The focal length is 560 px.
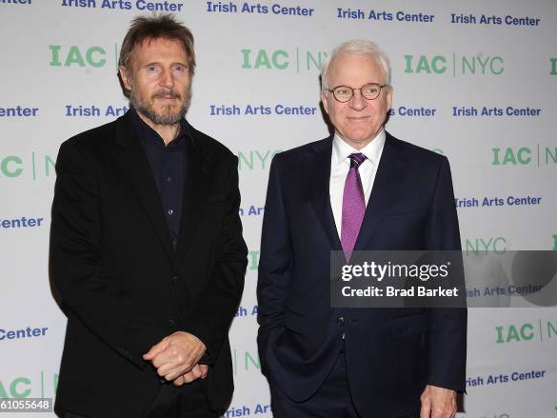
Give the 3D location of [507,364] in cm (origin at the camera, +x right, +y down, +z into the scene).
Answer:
(150, 101, 364)

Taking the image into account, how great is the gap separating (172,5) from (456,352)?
2.19 meters

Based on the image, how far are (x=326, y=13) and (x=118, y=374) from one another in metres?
2.22

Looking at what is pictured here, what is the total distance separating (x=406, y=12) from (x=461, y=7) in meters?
0.38

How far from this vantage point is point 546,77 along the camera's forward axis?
3634 mm

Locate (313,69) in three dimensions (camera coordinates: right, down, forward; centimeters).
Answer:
(20, -79, 317)

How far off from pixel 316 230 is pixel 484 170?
1.81m

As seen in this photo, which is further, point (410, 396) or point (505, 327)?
point (505, 327)

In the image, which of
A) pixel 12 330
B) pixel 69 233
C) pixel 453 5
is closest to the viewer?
pixel 69 233

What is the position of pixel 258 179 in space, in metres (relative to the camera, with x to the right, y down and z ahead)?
(-0.11, -0.17, 3.13)

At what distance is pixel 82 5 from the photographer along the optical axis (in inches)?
111

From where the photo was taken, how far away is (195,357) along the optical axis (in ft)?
6.73

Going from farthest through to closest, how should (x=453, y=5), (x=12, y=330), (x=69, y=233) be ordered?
(x=453, y=5) > (x=12, y=330) > (x=69, y=233)

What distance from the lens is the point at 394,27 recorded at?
3313 millimetres

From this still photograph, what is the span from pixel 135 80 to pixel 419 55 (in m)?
1.84

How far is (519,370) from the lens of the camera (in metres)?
3.68

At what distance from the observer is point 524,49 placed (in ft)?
11.7

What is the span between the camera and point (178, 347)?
2.01 m

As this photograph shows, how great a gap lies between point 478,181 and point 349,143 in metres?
1.57

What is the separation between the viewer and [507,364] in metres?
3.64

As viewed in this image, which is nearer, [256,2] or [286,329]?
[286,329]

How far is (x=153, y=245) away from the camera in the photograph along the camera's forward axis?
2.11 meters

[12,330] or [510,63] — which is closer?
[12,330]
